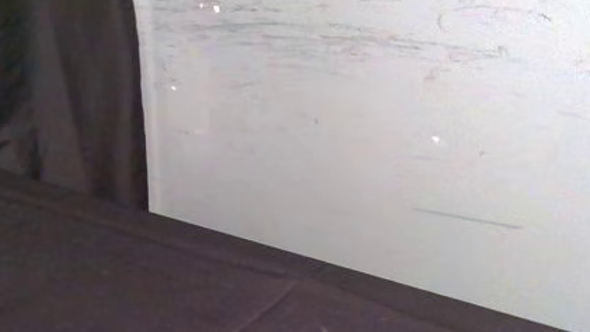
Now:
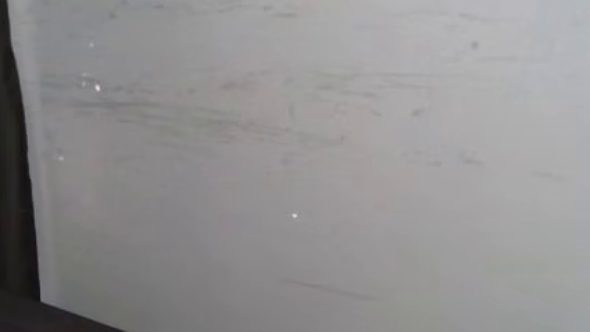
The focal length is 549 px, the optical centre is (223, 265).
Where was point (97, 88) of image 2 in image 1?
[216, 9]
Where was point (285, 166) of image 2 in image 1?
[428, 83]
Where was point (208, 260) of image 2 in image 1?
[332, 190]
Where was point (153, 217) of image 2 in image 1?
[272, 146]
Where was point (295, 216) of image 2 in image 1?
[436, 139]
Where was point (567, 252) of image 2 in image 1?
out of view
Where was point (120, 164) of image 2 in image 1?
[238, 90]
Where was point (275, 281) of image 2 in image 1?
[407, 210]
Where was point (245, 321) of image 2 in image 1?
[369, 254]
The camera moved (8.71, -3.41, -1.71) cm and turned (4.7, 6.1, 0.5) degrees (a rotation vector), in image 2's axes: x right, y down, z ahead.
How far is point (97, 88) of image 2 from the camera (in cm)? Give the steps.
In image 1: (216, 9)
Lens distortion: small
Without the rotation = (216, 9) rotated by (-4.7, -6.1, -0.5) degrees = (156, 61)
Parallax in x = 156 − 97 = 59 px
Pixels from centre = 156 − 223 = -67 px
Depth = (focal length × move right − pixels from centre × move ahead) ÷ parallax = (549 × 8.71 − (-67) × (-1.71)) ÷ 59 = (4781.79 − 114.57) ÷ 59 = 4667.22 ÷ 59 = 79.1 cm
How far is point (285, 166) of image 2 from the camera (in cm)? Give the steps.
In image 1: (428, 83)
Lens distortion: small
Without the rotation = (428, 83) rotated by (-4.7, -6.1, -0.5) degrees = (359, 135)
Parallax in x = 359 − 285 = 74 px
Pixels from centre = 359 − 223 = 136 px
Depth = (focal length × move right − pixels from centre × move ahead) ÷ parallax = (549 × 8.71 − 136 × (-1.71)) ÷ 74 = (4781.79 − (-232.56)) ÷ 74 = 5014.35 ÷ 74 = 67.8 cm
